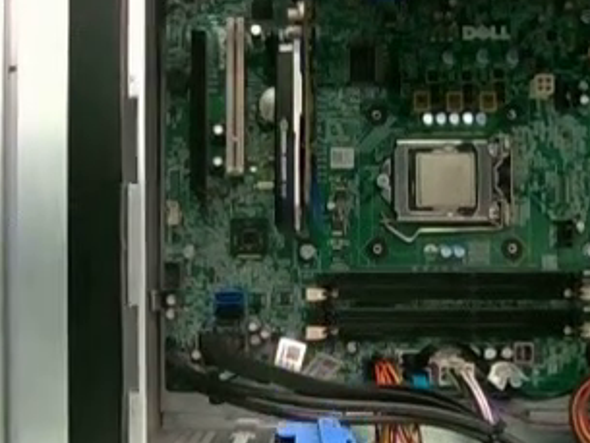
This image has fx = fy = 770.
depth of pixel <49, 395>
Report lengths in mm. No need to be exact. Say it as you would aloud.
Four hundred forty millimetres
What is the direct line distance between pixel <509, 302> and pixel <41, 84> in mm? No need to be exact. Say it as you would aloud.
Two hundred ninety-eight millimetres
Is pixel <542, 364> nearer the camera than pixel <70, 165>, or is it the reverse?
Pixel <70, 165>
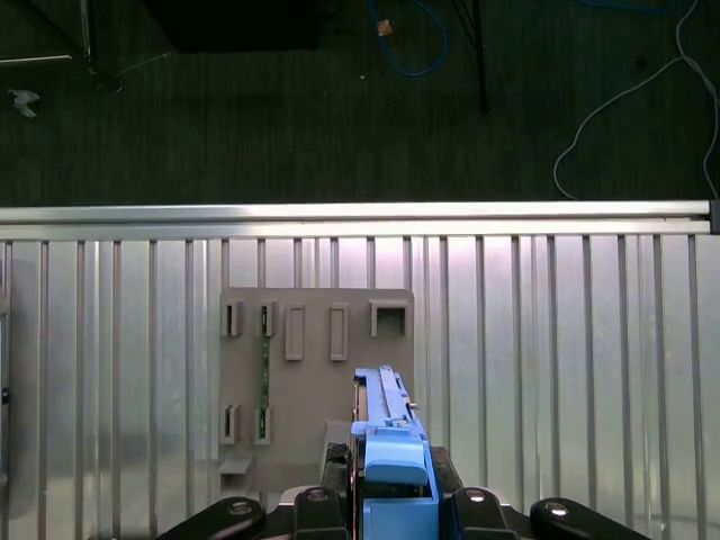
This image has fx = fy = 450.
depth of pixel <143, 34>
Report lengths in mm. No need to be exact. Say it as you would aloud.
One thousand three hundred ten millimetres
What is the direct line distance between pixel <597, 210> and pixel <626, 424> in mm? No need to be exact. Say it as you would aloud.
Two hundred thirty-eight millimetres
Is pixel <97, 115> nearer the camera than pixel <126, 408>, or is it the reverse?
Pixel <126, 408>
